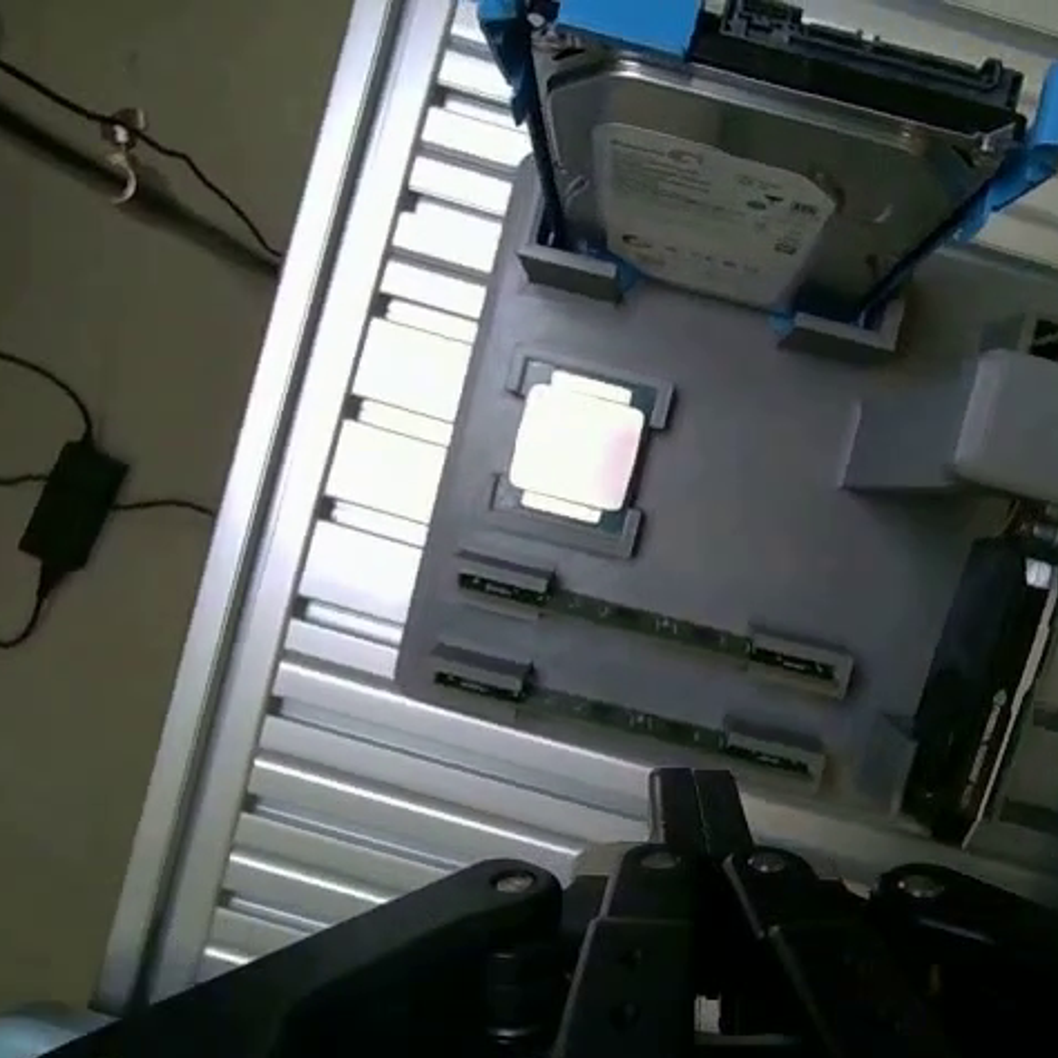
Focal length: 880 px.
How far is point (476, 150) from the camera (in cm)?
32.7
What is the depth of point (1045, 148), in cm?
16.4
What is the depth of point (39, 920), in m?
1.25
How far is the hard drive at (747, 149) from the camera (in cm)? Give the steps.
Real span ≈ 10.3 cm
Endpoints: (536, 94), (974, 210)
Span in pixels = √((974 − 536)² + (210 − 94)²) = 453 px
Distance = focal length × real span / span in pixels = 880 × 10.3 / 453 = 20.0 cm
